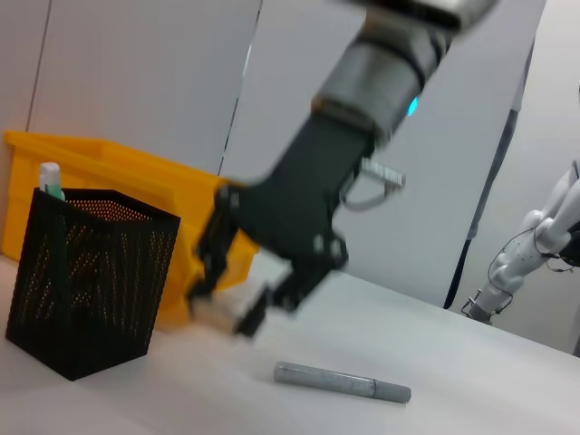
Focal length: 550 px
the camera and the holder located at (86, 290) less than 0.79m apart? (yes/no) yes
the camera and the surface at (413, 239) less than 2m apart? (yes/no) yes
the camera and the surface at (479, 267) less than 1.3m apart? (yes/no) no
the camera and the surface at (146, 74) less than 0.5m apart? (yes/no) no
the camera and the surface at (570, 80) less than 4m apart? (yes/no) yes
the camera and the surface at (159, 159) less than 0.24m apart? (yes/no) no
